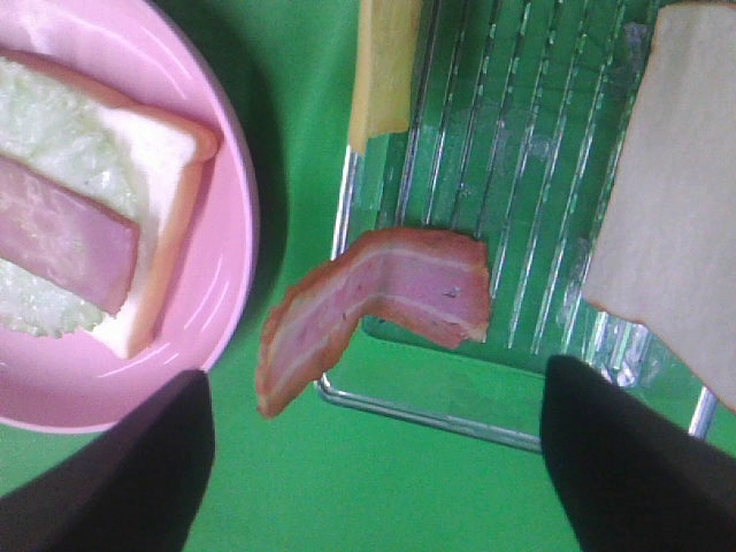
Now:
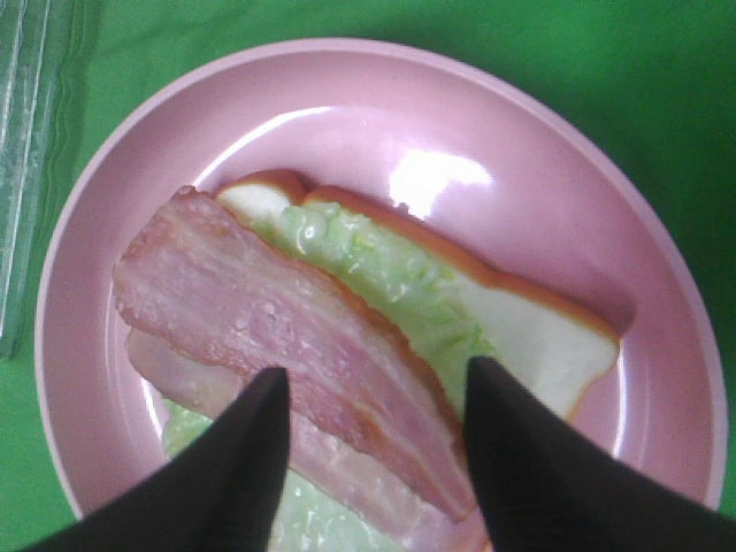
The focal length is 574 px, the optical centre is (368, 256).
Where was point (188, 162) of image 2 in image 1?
out of view
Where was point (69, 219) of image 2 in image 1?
out of view
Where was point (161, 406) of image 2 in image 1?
out of view
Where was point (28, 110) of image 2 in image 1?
out of view
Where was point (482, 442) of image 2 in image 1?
on the gripper
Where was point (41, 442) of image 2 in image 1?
out of view
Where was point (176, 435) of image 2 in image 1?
out of view
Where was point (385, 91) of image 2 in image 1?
out of view
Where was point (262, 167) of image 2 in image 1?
out of view
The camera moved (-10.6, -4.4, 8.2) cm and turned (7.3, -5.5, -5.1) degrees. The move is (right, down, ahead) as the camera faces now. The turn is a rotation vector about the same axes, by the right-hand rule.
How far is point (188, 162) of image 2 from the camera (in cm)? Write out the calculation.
In image 1: out of view, so can't triangulate
Estimated depth ~ 19.4 cm
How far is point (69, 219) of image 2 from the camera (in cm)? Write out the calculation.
In image 1: out of view, so can't triangulate
Estimated depth ~ 19.0 cm
